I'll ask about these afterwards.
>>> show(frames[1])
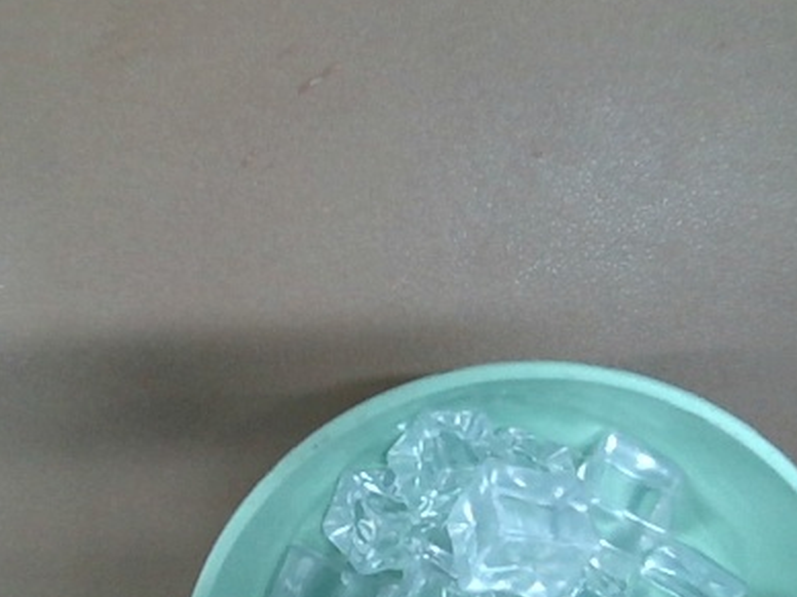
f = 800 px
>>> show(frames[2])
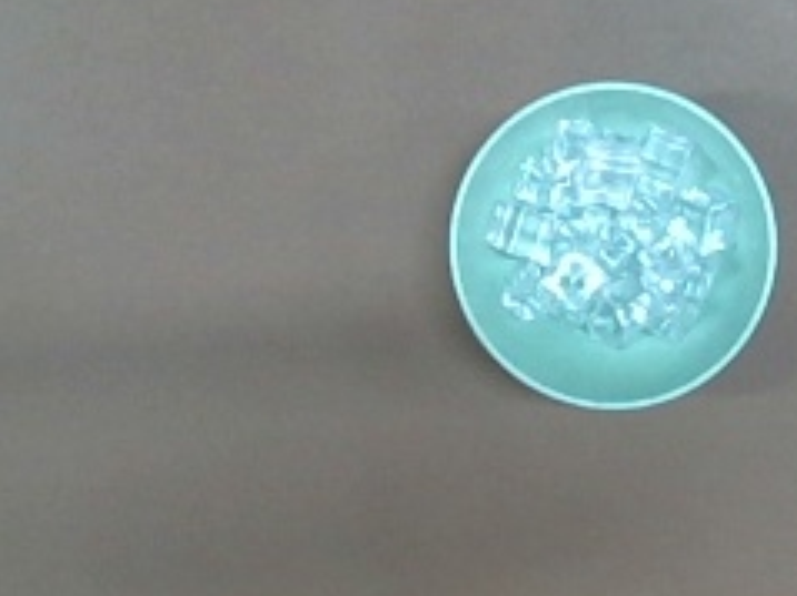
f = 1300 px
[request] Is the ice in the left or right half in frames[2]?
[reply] Right
